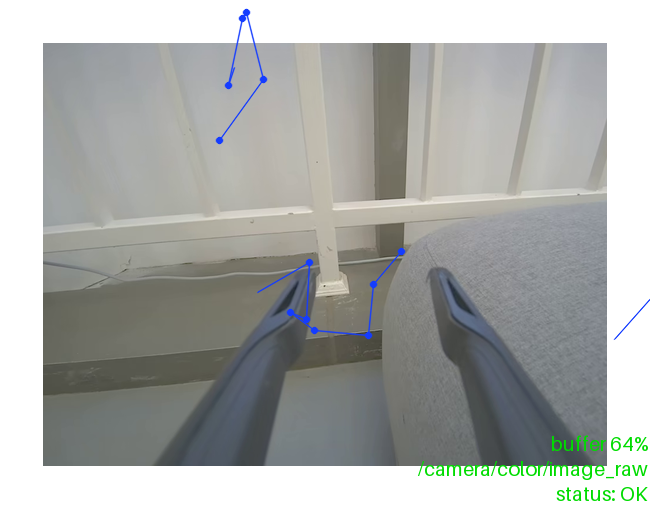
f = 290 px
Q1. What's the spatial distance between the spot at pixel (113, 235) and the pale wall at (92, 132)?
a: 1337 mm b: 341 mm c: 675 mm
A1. b

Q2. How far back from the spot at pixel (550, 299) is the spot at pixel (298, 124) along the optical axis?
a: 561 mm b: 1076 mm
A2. a

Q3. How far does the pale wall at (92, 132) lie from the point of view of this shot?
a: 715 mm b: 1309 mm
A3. a

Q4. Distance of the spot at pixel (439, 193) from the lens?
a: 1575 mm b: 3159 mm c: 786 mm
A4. c

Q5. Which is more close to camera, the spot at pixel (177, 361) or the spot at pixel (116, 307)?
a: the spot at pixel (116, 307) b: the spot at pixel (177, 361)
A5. b

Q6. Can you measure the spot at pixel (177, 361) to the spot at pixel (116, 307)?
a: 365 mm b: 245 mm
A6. b

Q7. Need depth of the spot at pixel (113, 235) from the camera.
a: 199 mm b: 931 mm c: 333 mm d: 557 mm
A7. d

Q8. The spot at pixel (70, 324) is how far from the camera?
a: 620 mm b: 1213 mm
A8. a

